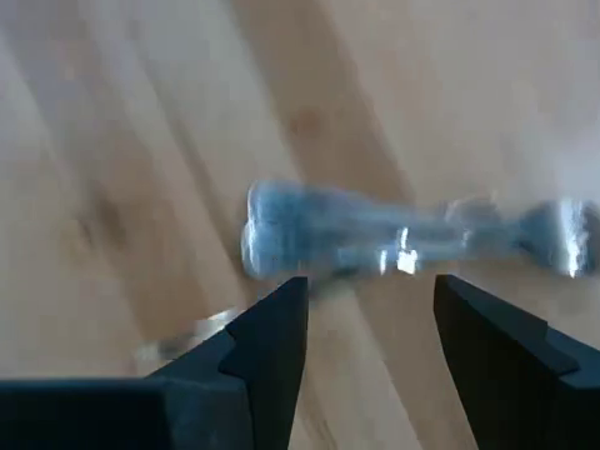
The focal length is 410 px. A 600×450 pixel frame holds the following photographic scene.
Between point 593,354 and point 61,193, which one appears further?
point 61,193

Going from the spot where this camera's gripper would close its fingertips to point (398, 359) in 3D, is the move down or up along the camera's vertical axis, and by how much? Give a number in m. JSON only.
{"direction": "down", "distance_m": 0.043}

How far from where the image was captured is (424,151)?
0.192 metres

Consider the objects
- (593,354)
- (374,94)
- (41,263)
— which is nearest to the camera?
(593,354)

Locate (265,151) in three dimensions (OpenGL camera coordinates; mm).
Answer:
(-15, 32, -182)

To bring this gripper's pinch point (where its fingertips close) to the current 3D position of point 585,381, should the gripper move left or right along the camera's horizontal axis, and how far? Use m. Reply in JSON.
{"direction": "right", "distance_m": 0.019}

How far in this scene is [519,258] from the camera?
0.640 ft

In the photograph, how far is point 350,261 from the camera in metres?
0.182

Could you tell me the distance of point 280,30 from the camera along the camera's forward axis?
18.7cm

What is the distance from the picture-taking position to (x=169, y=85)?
17.8cm

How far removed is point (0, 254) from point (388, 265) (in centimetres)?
15.7

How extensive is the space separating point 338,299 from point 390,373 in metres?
0.042

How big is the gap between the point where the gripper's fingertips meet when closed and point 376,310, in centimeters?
8.0

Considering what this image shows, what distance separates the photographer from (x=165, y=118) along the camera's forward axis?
0.177 metres

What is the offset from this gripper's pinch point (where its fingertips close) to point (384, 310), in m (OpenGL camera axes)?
(0.018, -0.021, -0.076)

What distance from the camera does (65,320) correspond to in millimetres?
166

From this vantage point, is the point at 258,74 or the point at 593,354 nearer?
the point at 593,354

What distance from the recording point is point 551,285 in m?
0.197

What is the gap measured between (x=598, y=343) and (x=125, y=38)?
270 millimetres

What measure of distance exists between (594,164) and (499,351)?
0.193 meters

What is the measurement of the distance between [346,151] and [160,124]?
0.267ft

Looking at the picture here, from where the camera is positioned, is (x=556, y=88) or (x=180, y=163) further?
(x=556, y=88)

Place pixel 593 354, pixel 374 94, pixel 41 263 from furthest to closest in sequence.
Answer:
pixel 374 94 → pixel 41 263 → pixel 593 354

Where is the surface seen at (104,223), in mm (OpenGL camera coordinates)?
(-78, 1, -171)

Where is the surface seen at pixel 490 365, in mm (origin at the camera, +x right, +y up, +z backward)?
(36, -26, -73)

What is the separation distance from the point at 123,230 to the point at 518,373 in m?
0.154

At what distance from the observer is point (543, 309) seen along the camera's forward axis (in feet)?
0.639
